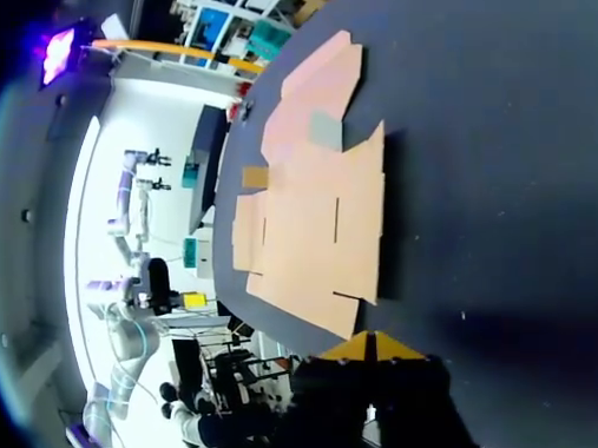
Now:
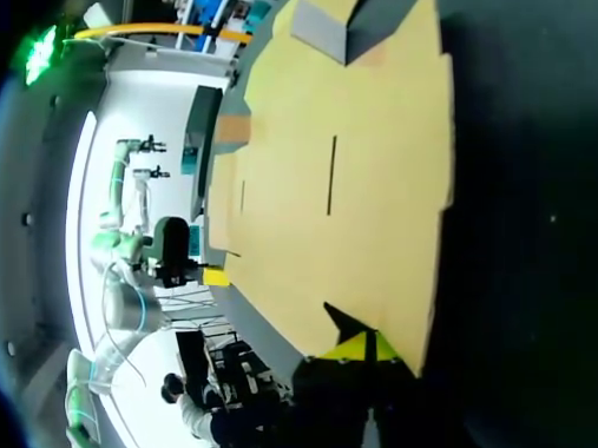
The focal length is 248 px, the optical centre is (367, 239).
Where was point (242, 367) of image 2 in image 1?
[234, 377]
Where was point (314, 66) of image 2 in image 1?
[322, 143]
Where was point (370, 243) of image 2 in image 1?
[351, 252]
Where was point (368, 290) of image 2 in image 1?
[349, 275]
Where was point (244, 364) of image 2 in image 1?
[236, 375]
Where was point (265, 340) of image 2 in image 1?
[280, 322]
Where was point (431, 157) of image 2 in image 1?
[376, 215]
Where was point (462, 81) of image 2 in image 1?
[393, 179]
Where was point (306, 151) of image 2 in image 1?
[317, 200]
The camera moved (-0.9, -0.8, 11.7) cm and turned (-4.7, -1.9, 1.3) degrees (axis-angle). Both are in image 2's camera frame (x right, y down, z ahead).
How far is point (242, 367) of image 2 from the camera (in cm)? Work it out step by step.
Same point in image 1: (234, 377)
Lens distortion: too large to triangulate
Depth ≈ 185.7 cm
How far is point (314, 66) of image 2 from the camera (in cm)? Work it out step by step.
Same point in image 1: (322, 143)
Lens distortion: too large to triangulate
Depth ≈ 14.4 cm
